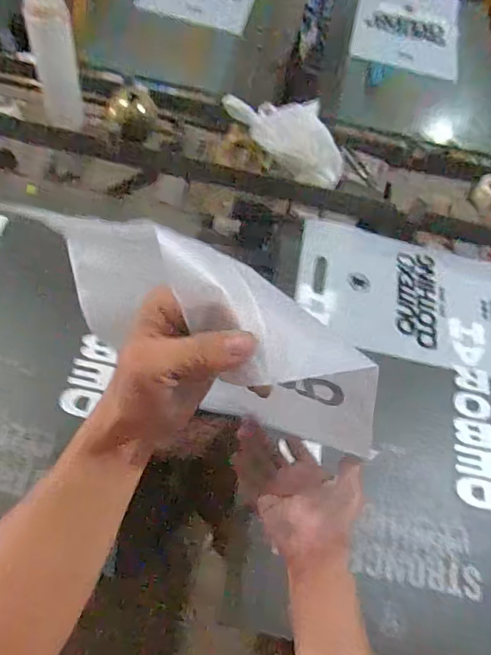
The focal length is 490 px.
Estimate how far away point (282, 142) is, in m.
0.827
